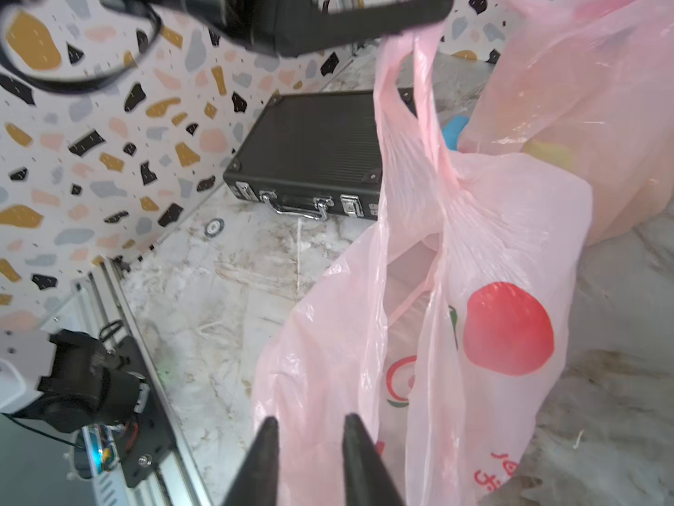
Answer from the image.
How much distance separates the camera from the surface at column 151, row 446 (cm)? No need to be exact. Depth: 38 cm.
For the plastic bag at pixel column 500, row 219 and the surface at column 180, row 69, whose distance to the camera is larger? The more distant is the surface at column 180, row 69.
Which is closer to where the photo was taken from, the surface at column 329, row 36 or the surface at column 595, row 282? The surface at column 329, row 36, it seems.
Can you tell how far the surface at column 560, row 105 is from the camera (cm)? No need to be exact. Depth: 30 cm.
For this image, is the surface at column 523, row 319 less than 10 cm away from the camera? No.
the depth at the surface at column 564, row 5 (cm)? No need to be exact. Looks like 31 cm.
